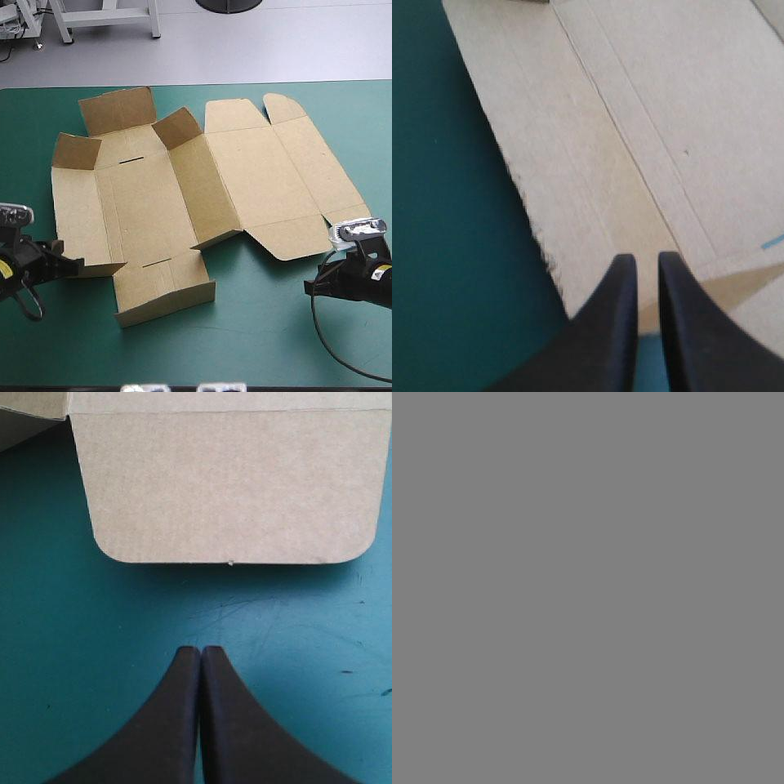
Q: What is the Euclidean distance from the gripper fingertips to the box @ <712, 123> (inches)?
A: 9.3 inches.
